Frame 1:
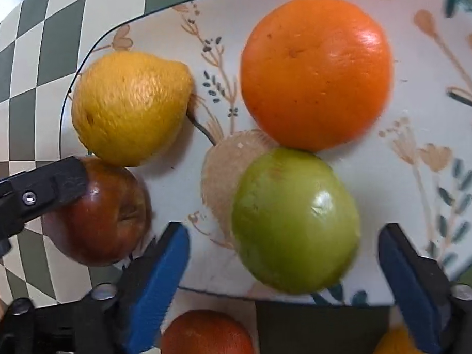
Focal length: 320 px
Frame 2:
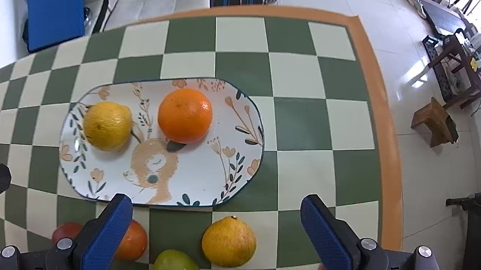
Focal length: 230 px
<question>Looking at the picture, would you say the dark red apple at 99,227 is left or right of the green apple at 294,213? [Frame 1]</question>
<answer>left</answer>
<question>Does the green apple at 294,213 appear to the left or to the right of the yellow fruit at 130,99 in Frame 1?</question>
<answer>right</answer>
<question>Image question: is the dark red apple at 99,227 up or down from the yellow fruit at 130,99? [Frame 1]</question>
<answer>down</answer>
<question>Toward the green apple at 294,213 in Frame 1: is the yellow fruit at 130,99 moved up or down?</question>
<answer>down</answer>
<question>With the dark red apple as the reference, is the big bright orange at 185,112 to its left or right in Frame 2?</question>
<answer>right</answer>
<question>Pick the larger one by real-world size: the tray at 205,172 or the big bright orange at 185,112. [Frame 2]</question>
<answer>tray</answer>
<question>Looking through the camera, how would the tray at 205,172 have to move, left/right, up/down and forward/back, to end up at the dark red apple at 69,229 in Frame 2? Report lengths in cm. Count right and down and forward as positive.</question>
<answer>(-17.0, 7.3, -5.0)</answer>
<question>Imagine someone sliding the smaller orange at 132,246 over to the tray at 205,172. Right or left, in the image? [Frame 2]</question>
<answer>right</answer>
